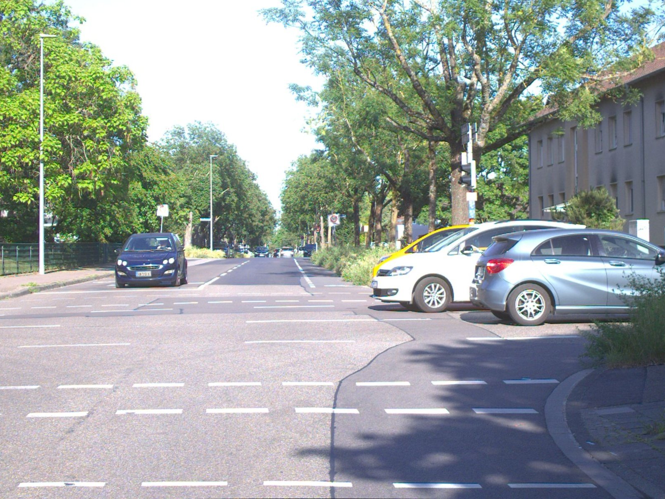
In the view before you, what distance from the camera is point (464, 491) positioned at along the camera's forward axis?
8.25 meters

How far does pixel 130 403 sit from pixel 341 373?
10.1ft

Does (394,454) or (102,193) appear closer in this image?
(394,454)

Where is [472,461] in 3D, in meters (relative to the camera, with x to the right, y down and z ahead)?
(0.91, 1.37, 9.27)

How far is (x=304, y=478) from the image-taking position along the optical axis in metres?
8.49

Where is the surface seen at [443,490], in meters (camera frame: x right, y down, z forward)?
(0.64, 1.38, 8.23)

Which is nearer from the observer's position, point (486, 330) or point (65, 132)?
point (486, 330)

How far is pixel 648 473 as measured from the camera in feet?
28.9

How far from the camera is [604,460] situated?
9.31m

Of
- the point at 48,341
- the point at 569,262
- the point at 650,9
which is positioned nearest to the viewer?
the point at 48,341

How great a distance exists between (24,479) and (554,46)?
28.8m

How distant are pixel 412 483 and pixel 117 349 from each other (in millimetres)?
9691

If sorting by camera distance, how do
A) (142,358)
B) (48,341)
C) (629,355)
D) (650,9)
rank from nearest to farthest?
(629,355) → (142,358) → (48,341) → (650,9)

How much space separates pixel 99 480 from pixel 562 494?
2.72 metres

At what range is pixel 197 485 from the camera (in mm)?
8339

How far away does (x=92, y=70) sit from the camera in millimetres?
52840

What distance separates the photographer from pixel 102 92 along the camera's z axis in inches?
2095

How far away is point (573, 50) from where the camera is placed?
112 feet

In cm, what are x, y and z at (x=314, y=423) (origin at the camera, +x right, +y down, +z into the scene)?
(-13, 132, 1089)

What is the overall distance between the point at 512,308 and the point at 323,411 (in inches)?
386

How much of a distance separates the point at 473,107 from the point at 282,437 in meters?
29.6

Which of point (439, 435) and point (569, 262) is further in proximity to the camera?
point (569, 262)

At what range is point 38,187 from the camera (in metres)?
63.3
